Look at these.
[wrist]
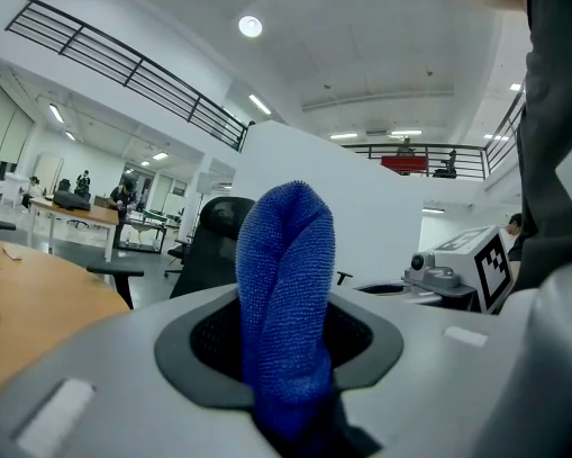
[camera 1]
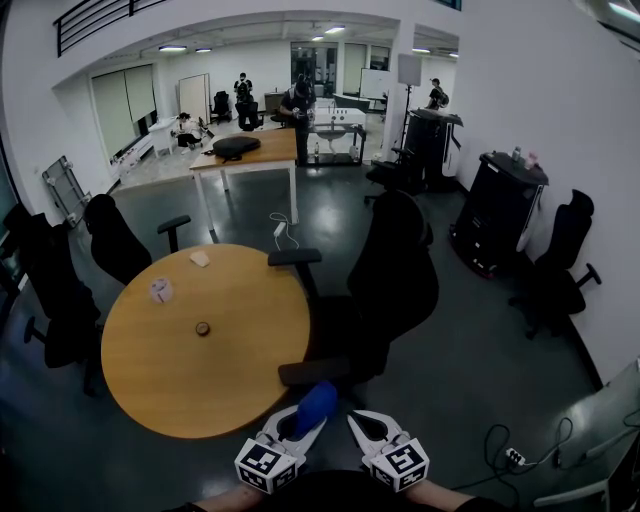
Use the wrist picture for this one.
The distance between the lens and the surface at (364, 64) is 3.4 metres.
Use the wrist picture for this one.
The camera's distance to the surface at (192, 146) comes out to 3.1 metres.
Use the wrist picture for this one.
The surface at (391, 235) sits 2.2 metres from the camera.
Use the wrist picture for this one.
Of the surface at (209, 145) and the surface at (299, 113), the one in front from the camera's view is the surface at (209, 145).
